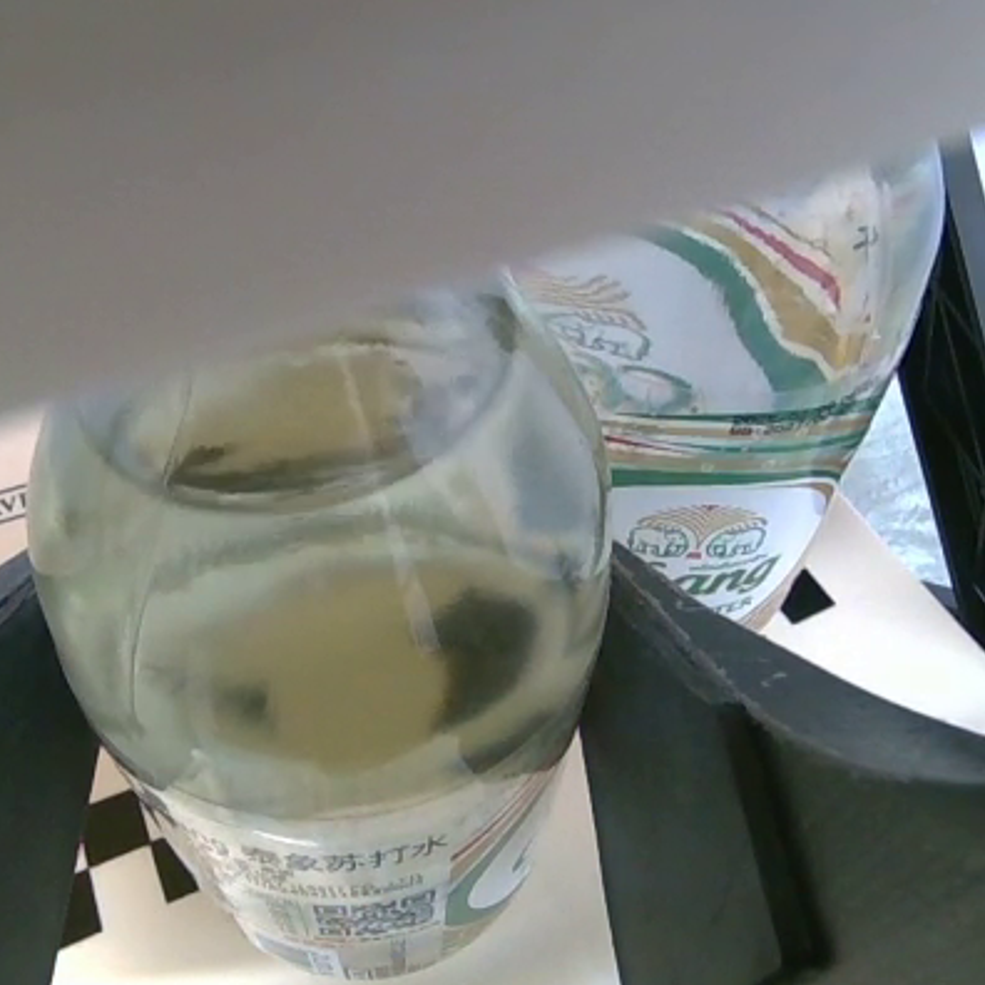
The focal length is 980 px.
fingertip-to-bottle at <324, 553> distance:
6 centimeters
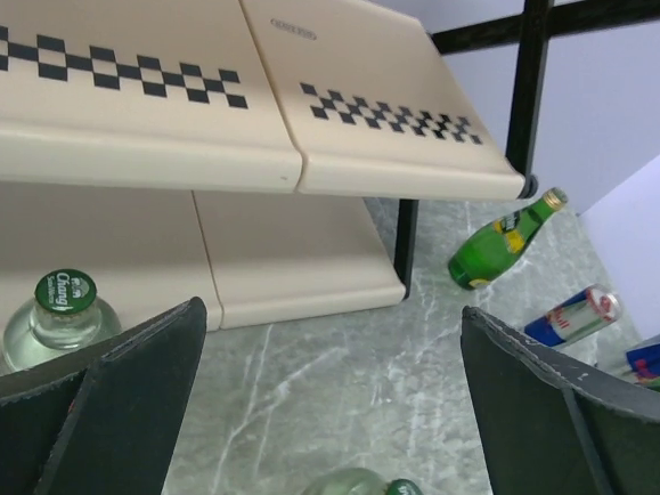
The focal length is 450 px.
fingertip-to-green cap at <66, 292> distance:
16 centimeters
